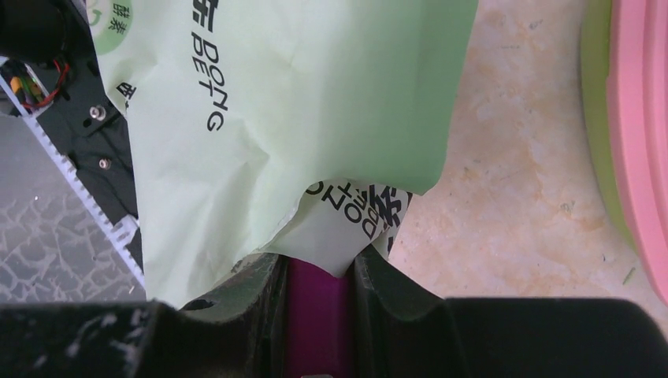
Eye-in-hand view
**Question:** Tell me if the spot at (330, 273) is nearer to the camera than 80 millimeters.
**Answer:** no

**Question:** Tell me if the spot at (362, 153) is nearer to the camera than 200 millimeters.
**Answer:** yes

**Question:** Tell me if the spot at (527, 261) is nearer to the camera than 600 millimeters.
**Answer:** yes

